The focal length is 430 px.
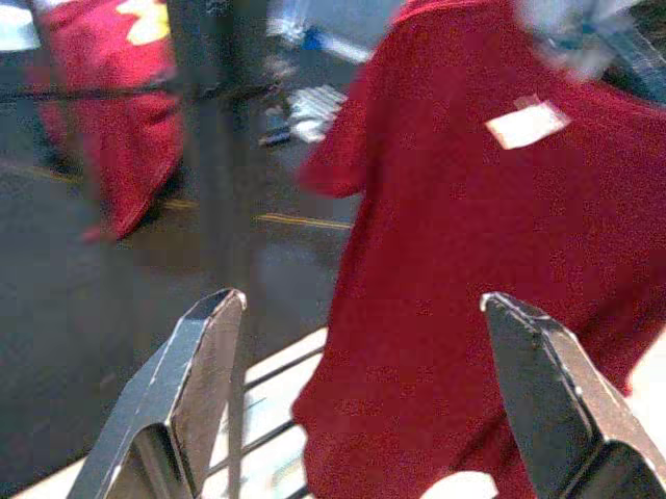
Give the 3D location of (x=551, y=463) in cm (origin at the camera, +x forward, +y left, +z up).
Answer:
(7.7, -4.0, -4.0)

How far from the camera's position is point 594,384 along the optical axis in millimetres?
73

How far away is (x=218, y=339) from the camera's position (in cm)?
9.1

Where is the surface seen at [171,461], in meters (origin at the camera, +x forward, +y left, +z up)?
(0.069, 0.027, -0.036)

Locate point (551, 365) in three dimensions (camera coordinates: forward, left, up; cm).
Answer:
(7.9, -4.1, -2.3)

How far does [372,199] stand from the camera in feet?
1.457

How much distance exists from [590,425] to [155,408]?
0.071m

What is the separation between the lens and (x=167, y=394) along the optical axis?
0.233 ft

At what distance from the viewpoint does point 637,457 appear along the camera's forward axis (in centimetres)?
6.3

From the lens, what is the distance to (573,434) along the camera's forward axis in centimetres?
7.0

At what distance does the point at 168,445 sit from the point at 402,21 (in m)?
0.383

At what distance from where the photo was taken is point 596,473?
0.067 metres

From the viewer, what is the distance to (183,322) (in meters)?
0.087

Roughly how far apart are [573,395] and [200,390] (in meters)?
0.067

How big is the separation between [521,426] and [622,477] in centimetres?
2.4

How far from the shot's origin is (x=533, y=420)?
84 millimetres
